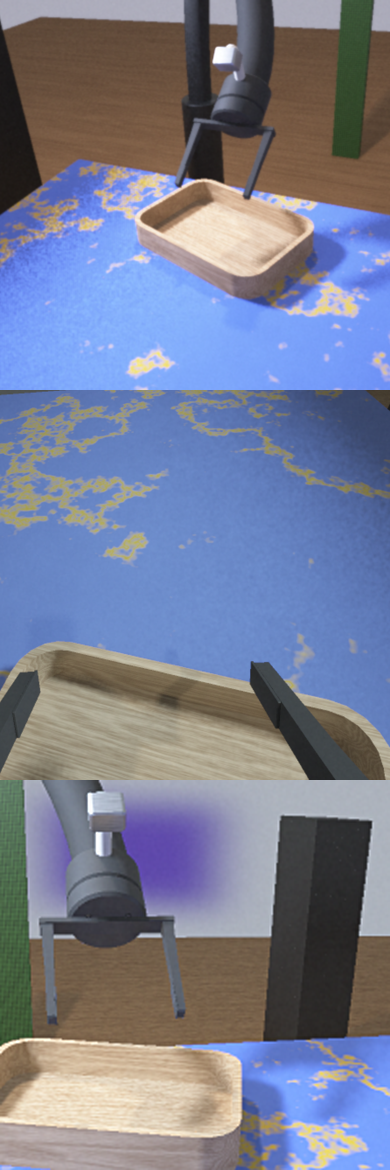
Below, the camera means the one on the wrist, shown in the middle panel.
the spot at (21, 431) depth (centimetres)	51.6
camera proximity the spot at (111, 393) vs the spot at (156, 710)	spot at (156, 710)
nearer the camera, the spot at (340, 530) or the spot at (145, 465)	spot at (340, 530)
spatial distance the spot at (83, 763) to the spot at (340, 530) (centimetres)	33.1
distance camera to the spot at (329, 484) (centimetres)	45.2
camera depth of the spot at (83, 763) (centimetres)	21.7
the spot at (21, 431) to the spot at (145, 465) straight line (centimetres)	23.2
